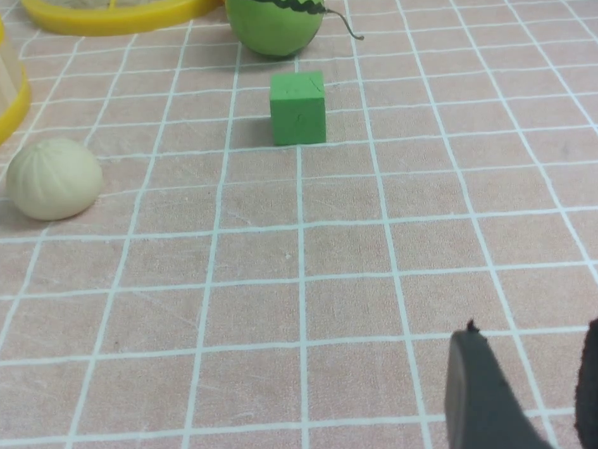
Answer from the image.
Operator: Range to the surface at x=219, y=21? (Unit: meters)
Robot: 0.525 meters
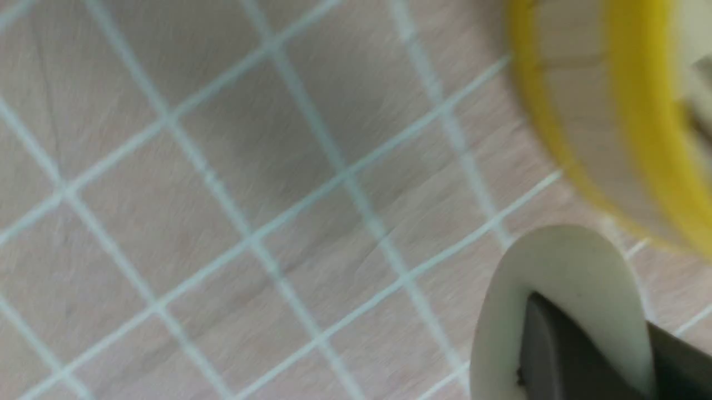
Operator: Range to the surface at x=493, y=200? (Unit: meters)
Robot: 0.206 meters
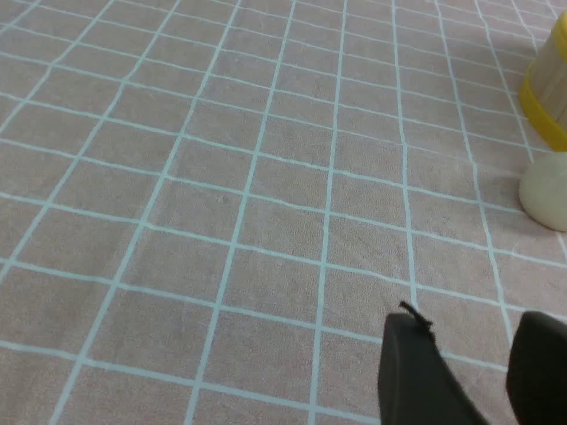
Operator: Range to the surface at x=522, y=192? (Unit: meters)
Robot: 0.349 meters
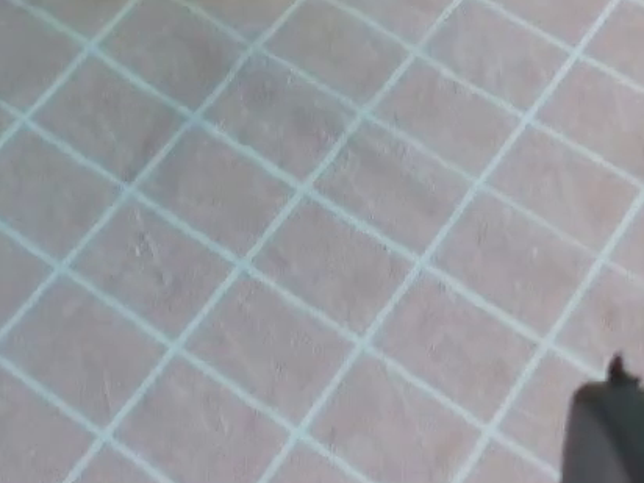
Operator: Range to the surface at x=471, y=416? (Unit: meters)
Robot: 0.476 meters
